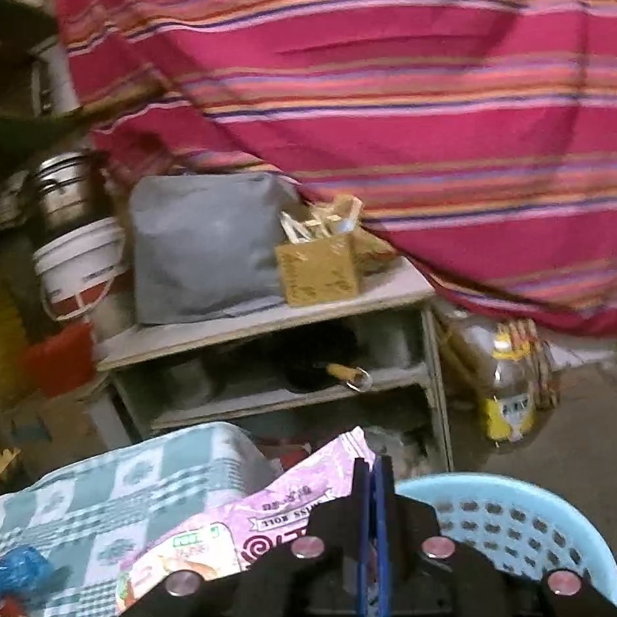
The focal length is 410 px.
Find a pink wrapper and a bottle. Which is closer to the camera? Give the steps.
Pink wrapper: pixel (216, 543), depth ≈ 11.3 cm
Bottle: pixel (508, 409), depth ≈ 104.9 cm
Depths: 11.3 < 104.9
Closer: pink wrapper
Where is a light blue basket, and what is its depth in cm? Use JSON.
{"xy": [531, 534], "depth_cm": 31.5}
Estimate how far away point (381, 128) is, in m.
0.957
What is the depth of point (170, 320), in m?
0.968
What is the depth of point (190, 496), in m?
0.413
